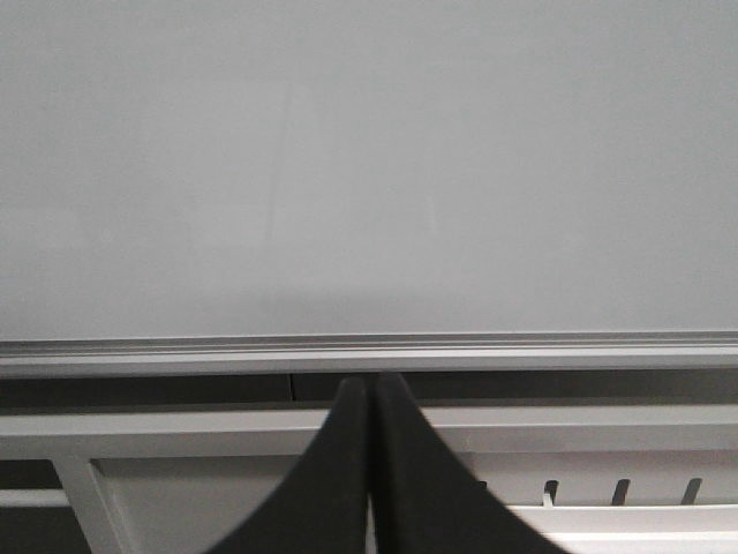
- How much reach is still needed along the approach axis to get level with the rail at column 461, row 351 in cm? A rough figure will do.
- Around 13 centimeters
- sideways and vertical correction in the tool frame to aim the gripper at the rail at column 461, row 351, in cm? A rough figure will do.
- 4 centimeters to the right / 6 centimeters down
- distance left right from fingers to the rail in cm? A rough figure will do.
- 4 centimeters to the right
